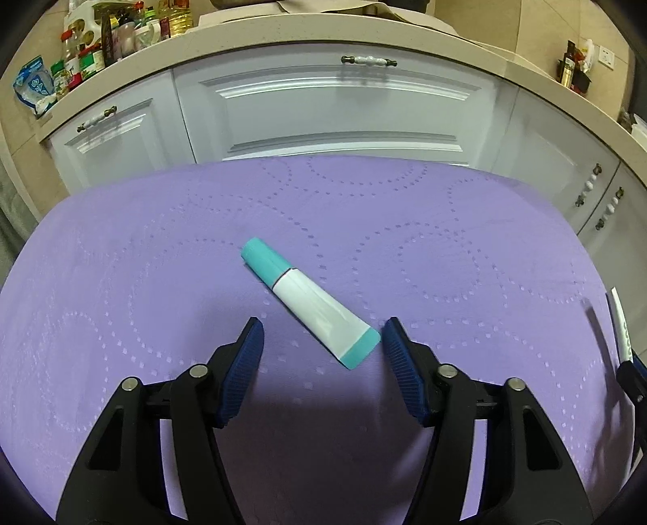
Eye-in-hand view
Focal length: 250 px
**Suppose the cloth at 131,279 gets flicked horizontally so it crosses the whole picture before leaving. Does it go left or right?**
right

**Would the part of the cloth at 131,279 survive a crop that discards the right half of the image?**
yes

